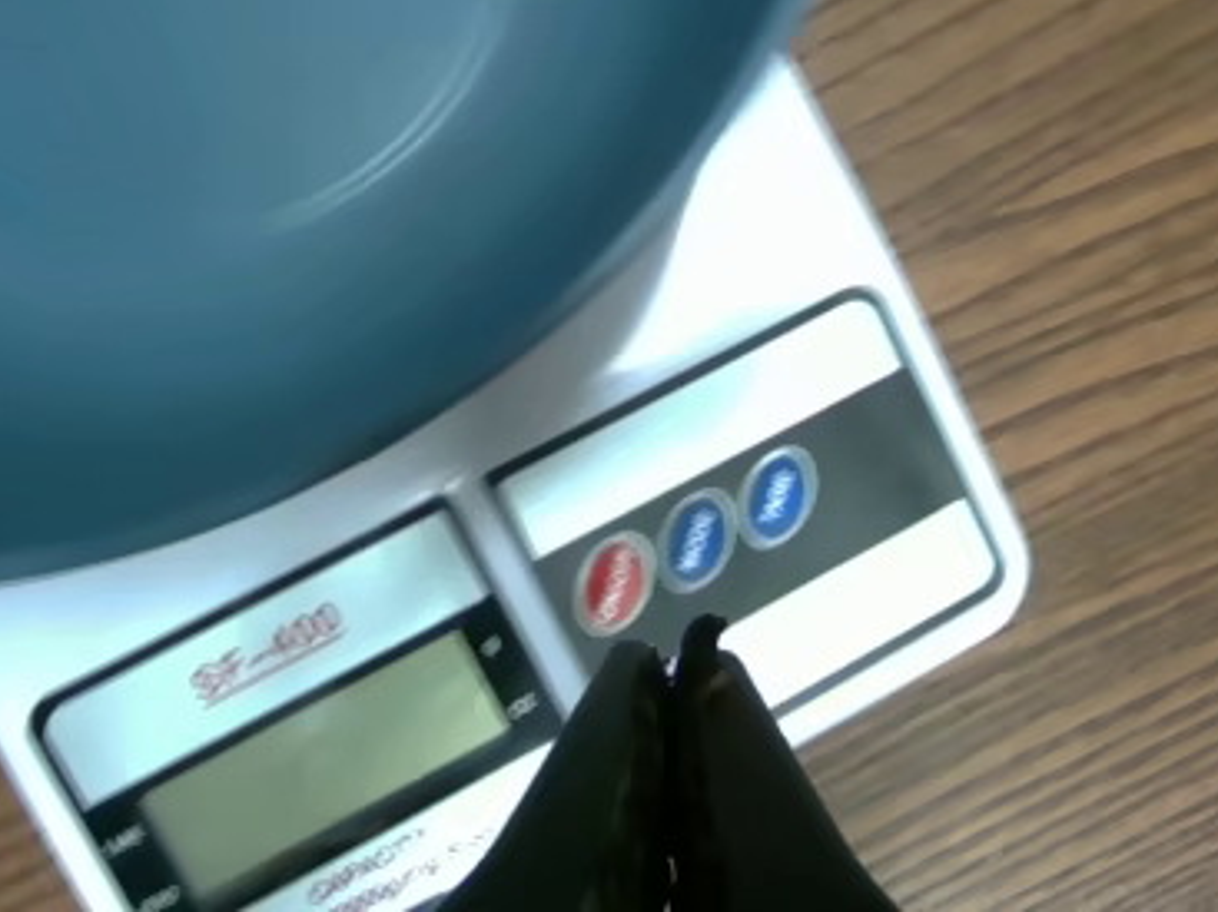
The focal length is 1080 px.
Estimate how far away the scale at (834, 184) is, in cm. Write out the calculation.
Physical size ≈ 15.2 cm
Edge pixels: (45, 836), (925, 323)
Size in the image = √((925 - 45)² + (836 - 323)²) = 1019 px
Distance from the camera = focal length · physical size / size in the image = 1080 · 15.2 / 1019 = 16.1 cm
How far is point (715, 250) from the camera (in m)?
0.169
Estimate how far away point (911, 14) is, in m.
0.201
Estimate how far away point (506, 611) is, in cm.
16.4
